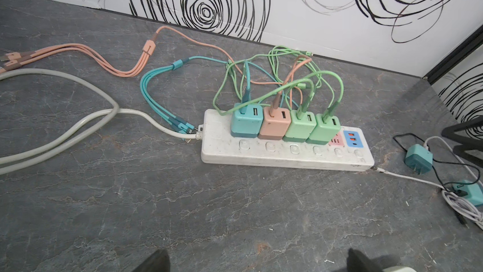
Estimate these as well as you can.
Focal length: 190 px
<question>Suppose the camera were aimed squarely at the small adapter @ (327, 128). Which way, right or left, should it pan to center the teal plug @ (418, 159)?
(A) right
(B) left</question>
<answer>A</answer>
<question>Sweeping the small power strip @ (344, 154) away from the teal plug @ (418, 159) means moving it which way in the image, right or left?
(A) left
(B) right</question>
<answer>A</answer>
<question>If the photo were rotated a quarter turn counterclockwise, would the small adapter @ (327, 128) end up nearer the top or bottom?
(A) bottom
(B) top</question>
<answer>B</answer>
